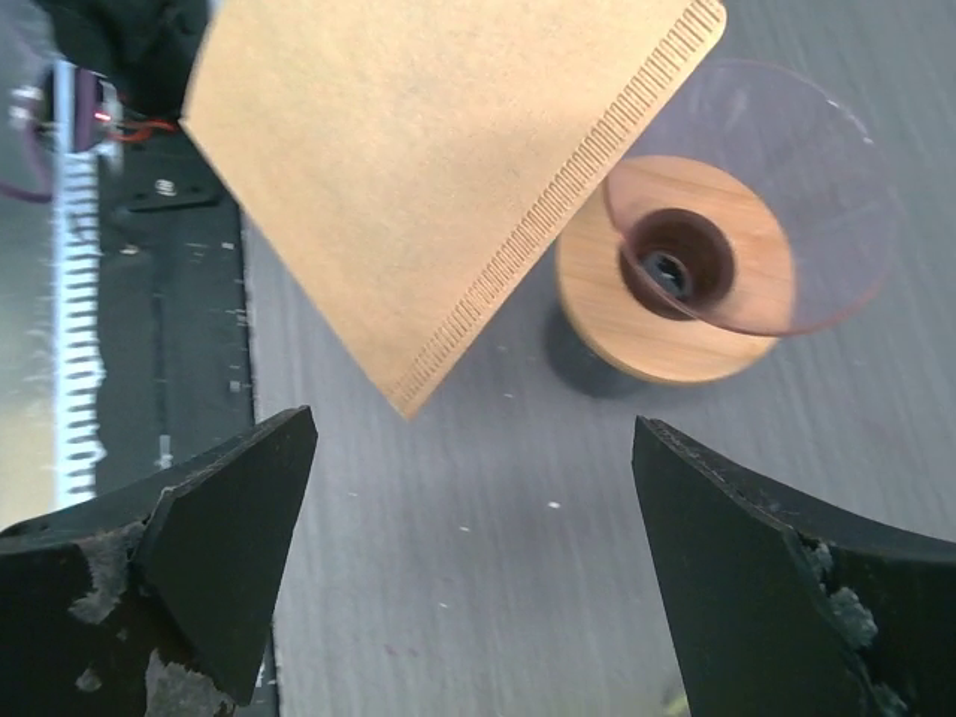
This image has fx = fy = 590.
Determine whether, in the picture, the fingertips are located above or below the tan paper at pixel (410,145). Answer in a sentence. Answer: The fingertips appear below the tan paper at pixel (410,145) in the picture.
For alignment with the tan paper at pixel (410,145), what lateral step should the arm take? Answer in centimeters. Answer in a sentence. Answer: Measured sideways from the fingers, the position of the tan paper at pixel (410,145) is 1.4 centimeters to the left.
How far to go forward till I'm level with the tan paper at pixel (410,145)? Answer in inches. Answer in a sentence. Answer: Ignoring sideways offset, the tan paper at pixel (410,145) is ahead of the fingertips along the gripper's pointing direction by 1.7 inches.
